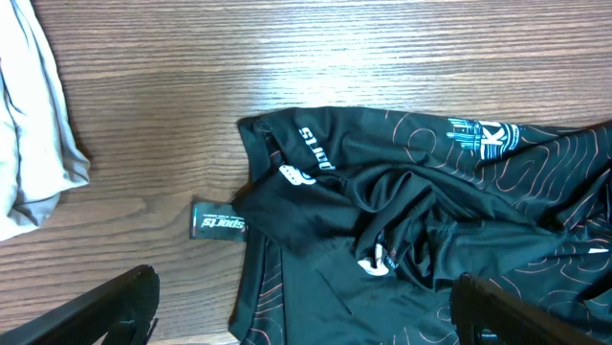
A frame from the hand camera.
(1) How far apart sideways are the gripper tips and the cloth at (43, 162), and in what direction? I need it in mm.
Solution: left: 161 mm
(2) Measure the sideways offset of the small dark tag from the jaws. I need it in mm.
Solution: left: 70 mm
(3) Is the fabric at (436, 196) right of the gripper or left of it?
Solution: right
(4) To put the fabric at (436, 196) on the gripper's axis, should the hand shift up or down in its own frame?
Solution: down
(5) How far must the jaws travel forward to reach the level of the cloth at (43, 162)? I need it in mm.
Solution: 101 mm
